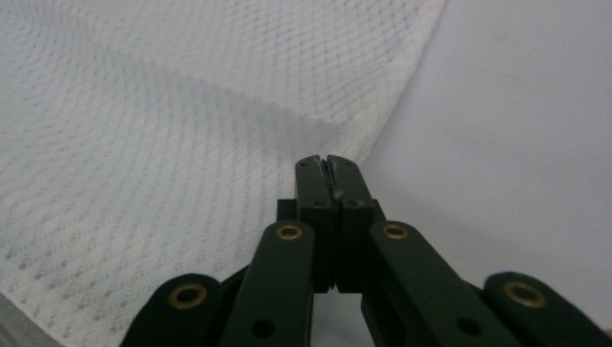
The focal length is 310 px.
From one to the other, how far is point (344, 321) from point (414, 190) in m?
0.060

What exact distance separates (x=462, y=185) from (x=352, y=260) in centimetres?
7.8

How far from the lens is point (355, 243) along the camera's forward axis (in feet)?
0.253

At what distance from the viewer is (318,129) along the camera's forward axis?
5.88 inches

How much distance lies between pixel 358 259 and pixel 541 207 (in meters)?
0.093

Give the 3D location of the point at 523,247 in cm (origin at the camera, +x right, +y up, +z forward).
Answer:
(8.2, -2.8, 11.7)

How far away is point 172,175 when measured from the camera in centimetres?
15.4

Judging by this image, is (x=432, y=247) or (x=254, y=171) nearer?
(x=432, y=247)

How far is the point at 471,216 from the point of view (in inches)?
4.92

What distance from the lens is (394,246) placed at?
0.067 meters

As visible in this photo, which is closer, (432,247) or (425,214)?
(432,247)

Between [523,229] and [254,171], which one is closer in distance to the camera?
[523,229]

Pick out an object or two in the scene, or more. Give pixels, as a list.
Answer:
- mesh bag (145, 130)

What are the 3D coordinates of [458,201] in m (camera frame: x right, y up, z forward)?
(0.063, -0.012, 0.128)

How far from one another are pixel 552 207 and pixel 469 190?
0.031m

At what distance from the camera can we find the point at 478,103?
152mm

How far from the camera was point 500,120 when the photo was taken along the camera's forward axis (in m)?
0.146

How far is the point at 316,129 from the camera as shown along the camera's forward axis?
0.491 feet
